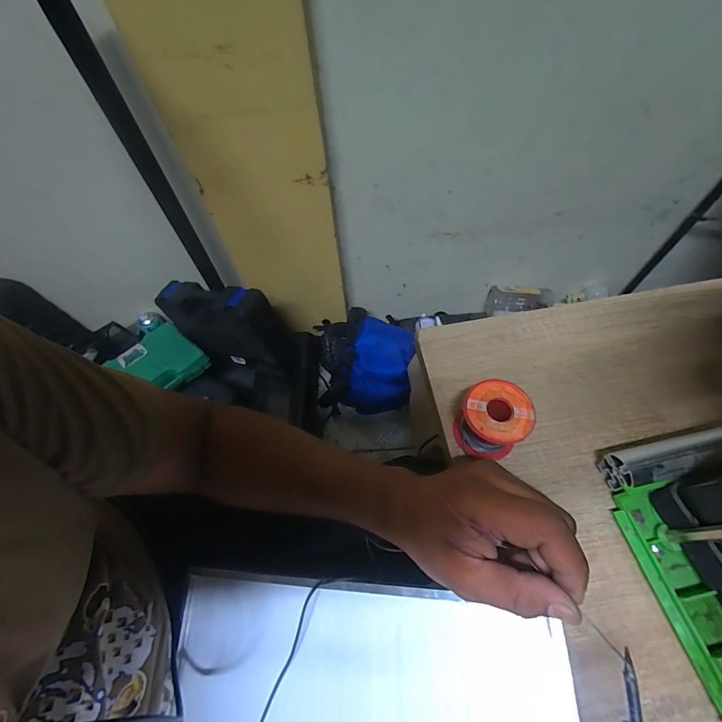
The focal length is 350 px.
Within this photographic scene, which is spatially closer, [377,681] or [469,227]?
[377,681]

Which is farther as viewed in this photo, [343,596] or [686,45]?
[686,45]

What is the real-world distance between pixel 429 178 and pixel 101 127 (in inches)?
23.72

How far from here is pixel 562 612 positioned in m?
0.19

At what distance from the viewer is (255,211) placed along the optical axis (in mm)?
799

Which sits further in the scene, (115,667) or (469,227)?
(469,227)

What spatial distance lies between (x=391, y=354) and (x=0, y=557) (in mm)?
880

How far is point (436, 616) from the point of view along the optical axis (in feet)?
0.88

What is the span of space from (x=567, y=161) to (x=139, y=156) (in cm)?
85.8

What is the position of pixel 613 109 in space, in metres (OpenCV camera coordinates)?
(0.481, -0.478, 0.672)

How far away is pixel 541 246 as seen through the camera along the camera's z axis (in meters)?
0.96

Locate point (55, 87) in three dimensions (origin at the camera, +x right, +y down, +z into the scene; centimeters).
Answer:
(-46.9, -42.1, 54.2)

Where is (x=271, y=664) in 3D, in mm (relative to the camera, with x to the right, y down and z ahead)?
(-79, 267, 310)

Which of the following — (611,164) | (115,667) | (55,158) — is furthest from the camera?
(611,164)

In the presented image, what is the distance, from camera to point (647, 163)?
0.76 m

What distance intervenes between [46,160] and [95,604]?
767 mm

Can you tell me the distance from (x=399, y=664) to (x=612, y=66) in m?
0.90

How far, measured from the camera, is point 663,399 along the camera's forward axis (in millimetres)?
323

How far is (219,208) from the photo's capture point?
0.80m

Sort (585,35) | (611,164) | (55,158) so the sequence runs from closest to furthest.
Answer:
(585,35), (55,158), (611,164)

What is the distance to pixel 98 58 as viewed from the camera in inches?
20.89

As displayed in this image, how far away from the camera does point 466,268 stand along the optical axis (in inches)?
40.49

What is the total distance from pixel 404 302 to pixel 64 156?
86.2 centimetres
